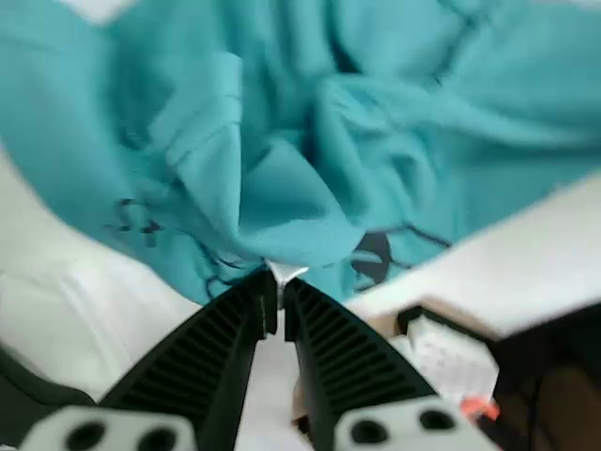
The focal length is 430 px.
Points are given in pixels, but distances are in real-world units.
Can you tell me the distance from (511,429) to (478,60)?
227 mm

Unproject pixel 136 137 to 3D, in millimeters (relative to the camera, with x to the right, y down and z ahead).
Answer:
(-64, -34, 179)

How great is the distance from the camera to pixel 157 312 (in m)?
0.237

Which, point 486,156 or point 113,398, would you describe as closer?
point 113,398

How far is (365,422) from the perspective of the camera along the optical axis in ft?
0.243

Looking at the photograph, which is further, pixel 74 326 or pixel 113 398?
pixel 74 326

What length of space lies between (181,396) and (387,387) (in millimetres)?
40

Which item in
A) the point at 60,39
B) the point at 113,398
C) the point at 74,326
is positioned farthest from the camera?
the point at 74,326

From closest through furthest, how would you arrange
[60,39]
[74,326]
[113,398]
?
[113,398]
[60,39]
[74,326]

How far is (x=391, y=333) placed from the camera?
251mm

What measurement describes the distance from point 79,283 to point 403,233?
168mm

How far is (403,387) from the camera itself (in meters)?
0.084

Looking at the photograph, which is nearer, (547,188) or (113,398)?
(113,398)

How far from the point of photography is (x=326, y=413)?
0.079 metres

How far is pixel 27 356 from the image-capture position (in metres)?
0.247

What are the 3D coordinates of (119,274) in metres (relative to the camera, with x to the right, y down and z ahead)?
(-0.089, 0.029, 0.224)

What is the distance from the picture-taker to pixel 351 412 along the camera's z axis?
0.248ft

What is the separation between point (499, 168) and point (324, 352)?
142 millimetres

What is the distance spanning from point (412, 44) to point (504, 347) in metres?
0.181

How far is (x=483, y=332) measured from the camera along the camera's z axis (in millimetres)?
250

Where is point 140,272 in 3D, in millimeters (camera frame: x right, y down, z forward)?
(-78, 27, 223)

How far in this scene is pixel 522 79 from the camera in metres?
0.176

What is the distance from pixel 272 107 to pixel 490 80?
0.090 m
